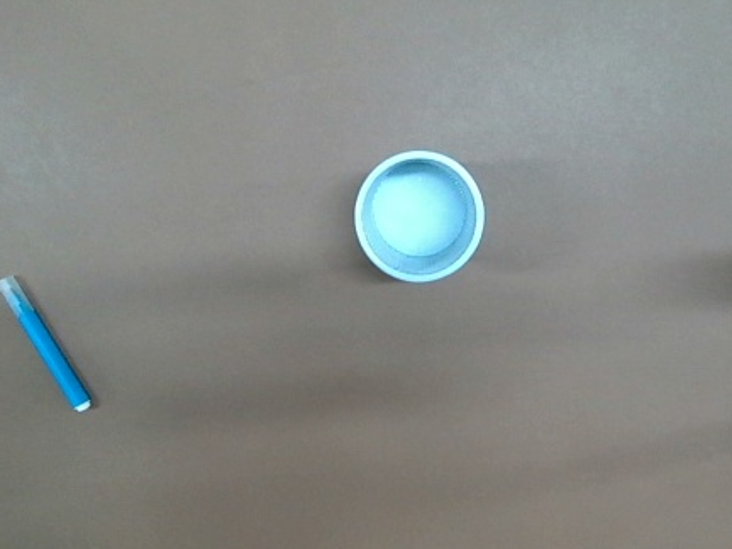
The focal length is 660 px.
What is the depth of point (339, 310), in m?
0.57
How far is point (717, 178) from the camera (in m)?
0.53
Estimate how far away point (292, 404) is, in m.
0.59
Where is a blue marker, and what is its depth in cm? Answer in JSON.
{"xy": [19, 302], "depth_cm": 56.1}
